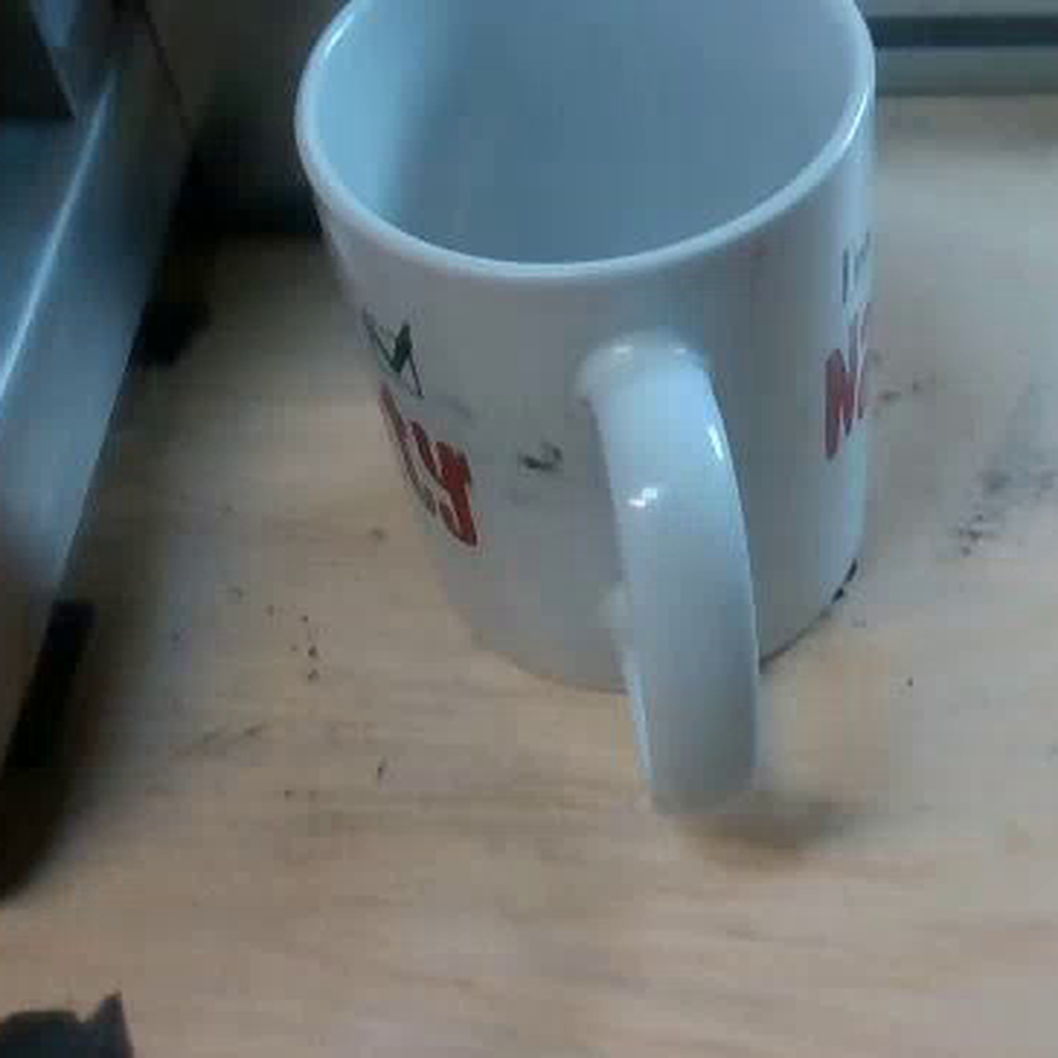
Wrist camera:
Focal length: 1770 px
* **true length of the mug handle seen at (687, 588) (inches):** 3
